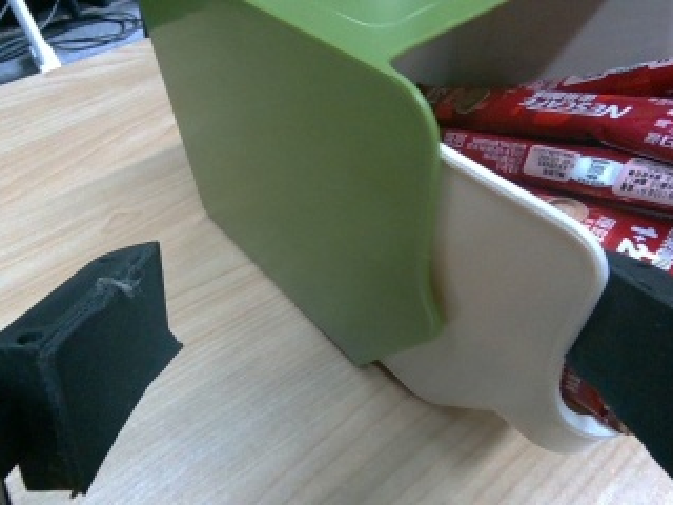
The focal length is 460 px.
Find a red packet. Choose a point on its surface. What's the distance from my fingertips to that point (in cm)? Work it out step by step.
Where the fingertips would meet: pixel (360, 283), depth ~ 11.4 cm
Red packet: pixel (608, 173), depth ~ 14.4 cm
Forward = object depth - fingertip depth = 14.4 - 11.4 = 3.0 cm
Right of the fingertips ~ 8.1 cm
Down from the fingertips ~ -3.3 cm
Total distance = sqrt(forward**2 + right**2 + down**2) = sqrt(3.0**2 + 8.1**2 + (-3.3)**2) = 9.2 cm
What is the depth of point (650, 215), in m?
0.139
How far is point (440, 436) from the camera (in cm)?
16.8
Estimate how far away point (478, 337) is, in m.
0.107
